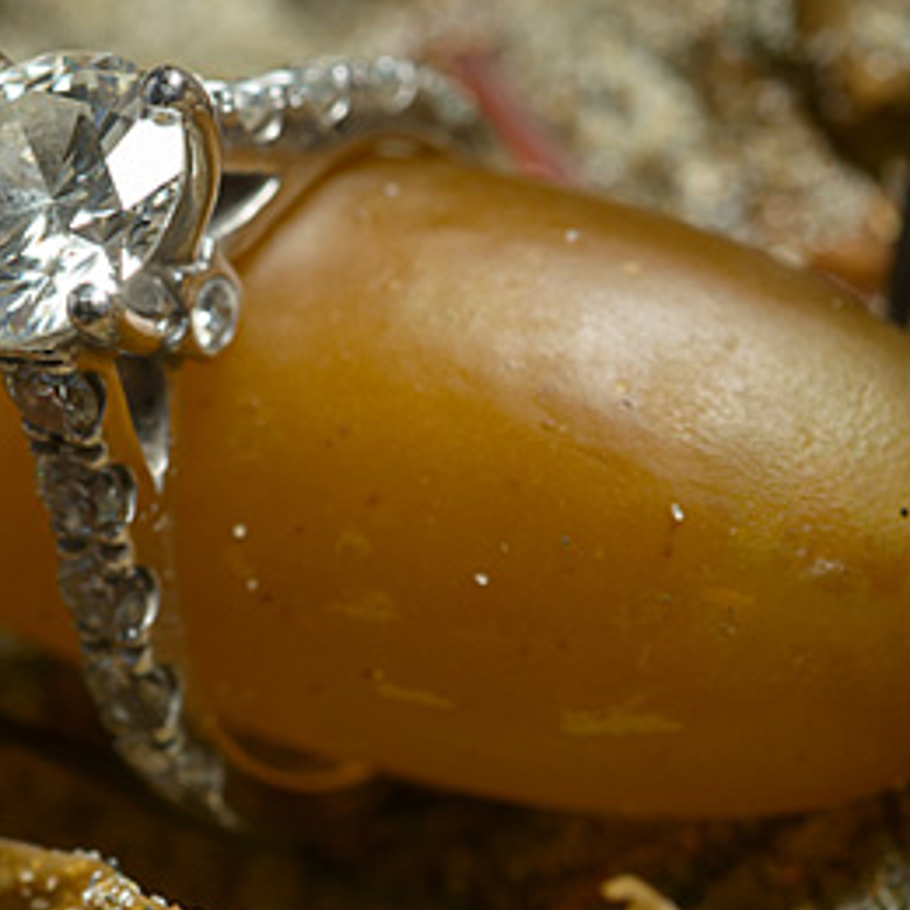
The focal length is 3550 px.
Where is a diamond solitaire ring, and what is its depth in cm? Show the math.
Position in the image: (117, 309)
Endpoints: (124, 757), (138, 64)
Size in pixels = √((138 − 124)² + (757 − 64)²) = 693 px
Physical size ≈ 1.6 cm
Depth = focal length × physical size / size in pixels = 3550 × 1.6 / 693 = 8.2 cm
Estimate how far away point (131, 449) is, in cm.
8.4
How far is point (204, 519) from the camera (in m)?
0.085
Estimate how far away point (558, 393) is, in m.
0.083
